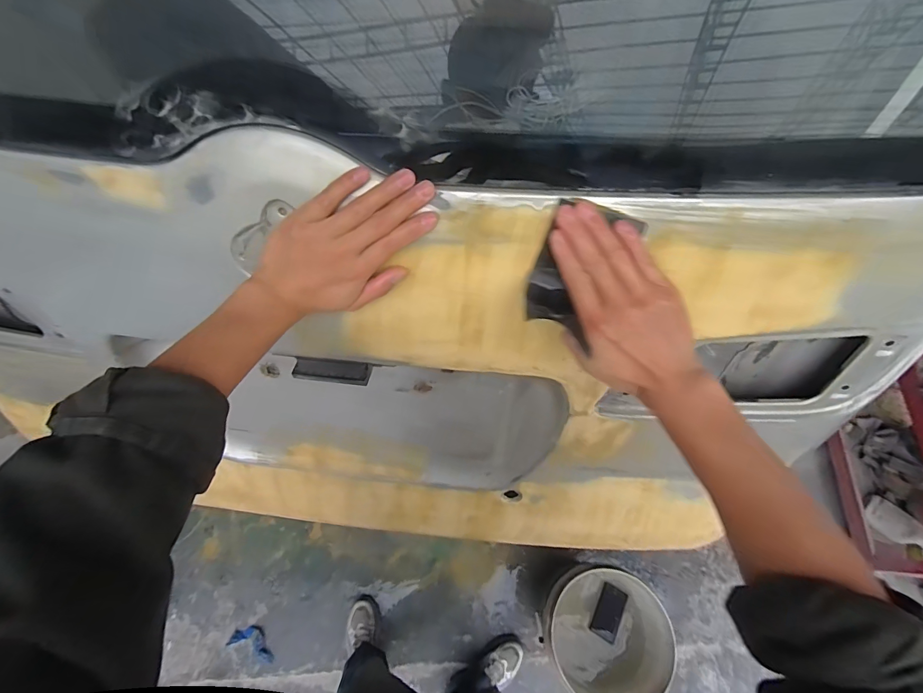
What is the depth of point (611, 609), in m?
1.10
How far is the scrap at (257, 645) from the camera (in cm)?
127.9
